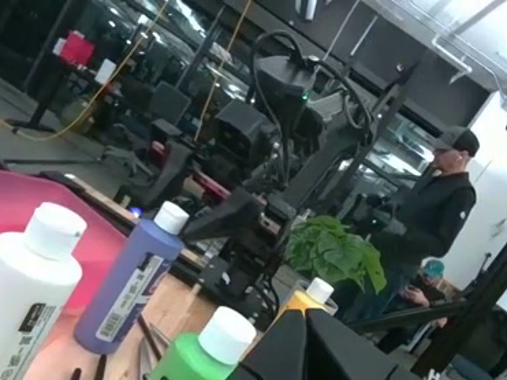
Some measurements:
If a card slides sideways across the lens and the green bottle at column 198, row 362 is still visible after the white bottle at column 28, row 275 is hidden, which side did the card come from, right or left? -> Left
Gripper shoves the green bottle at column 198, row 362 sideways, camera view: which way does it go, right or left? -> Left
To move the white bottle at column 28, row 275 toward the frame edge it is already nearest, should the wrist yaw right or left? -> Right
